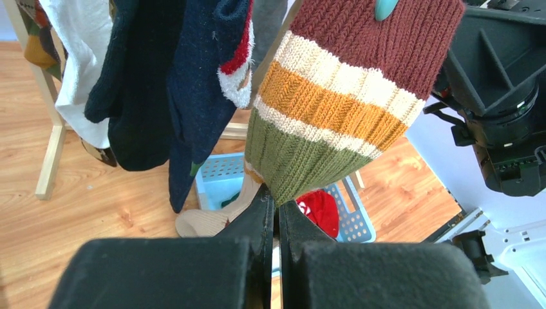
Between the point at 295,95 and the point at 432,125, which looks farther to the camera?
the point at 432,125

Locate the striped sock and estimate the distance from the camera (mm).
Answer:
(335, 109), 103 mm

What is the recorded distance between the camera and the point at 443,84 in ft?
0.70

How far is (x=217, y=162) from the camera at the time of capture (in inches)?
18.96

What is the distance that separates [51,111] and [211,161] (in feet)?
0.85

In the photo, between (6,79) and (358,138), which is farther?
(6,79)

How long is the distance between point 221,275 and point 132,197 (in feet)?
1.62

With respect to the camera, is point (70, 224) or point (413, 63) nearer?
point (413, 63)

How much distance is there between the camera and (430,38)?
0.11 m

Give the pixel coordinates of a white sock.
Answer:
[80, 51]

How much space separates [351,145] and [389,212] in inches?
24.49

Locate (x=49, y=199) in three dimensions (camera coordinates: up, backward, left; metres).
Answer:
(-0.065, -0.418, 0.348)

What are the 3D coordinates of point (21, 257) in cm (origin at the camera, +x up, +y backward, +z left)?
(-13.5, -37.1, 34.6)

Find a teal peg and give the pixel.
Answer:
(386, 6)

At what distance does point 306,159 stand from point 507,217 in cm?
91.5

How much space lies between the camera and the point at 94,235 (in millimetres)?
415

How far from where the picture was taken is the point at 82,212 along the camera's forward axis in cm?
42.5

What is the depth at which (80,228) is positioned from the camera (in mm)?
413

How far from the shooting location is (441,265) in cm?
3.3

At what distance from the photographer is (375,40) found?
10.1 centimetres
